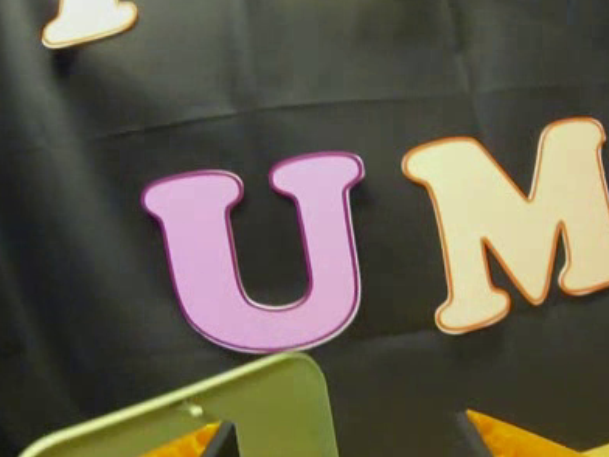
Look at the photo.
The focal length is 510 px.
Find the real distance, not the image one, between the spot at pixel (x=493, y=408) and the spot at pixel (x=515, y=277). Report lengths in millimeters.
230 mm
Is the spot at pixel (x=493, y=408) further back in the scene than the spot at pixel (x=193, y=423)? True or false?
True
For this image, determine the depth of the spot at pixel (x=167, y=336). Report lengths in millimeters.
657 mm
